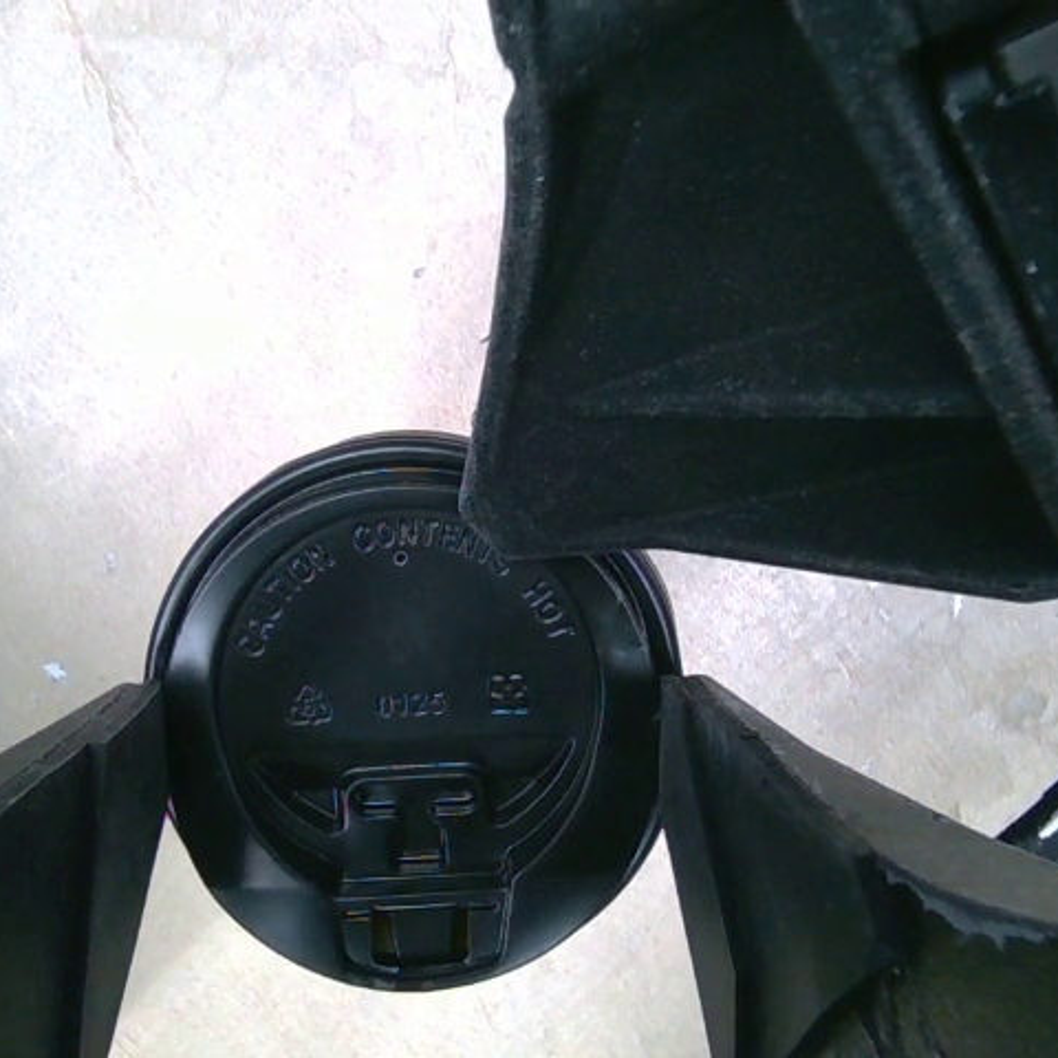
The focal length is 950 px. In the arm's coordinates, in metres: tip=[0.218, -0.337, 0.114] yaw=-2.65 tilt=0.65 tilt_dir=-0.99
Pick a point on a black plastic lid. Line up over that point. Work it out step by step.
Black plastic lid: pixel (406, 677)
Spot straight below the gripper: (420, 697)
Gap right in the image ~ -0.002 m
Gap up in the image ~ 0.005 m
Image right, in the arm's axes = (cos(yaw), sin(yaw)) = (cos(-2.65), sin(-2.65)) = (-0.882, -0.472)
Image up, in the arm's axes = (-sin(yaw), cos(yaw)) = (0.472, -0.882)
Move = gap right * image right + gap up * image up = -0.002 * (-0.882, -0.472) + 0.005 * (0.472, -0.882) = (0.004, -0.003) m
Goal = tip + move = (0.218, -0.337) + (0.004, -0.003) = (0.222, -0.340) m
Length of the move = sqrt(0.004**2 + (-0.003)**2) = 0.005 m
Lined up before the move (within 0.02 m)? 0.005 < 0.02, so yes
